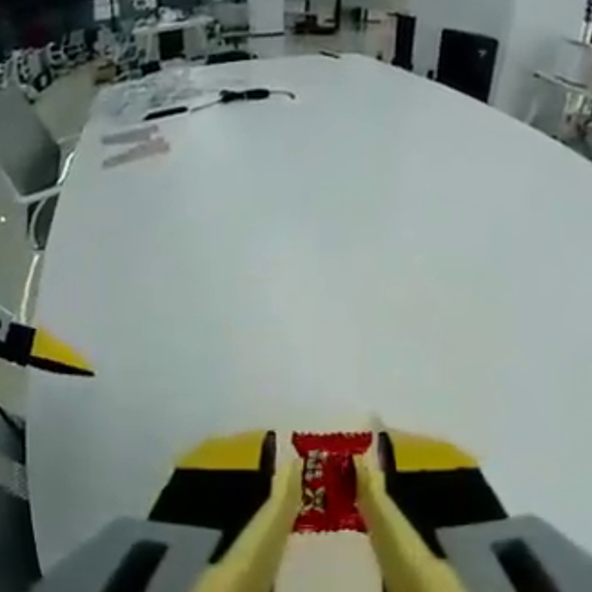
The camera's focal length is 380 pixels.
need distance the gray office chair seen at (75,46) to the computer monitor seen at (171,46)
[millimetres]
About 2294 mm
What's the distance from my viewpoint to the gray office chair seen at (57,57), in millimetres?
About 4508 mm
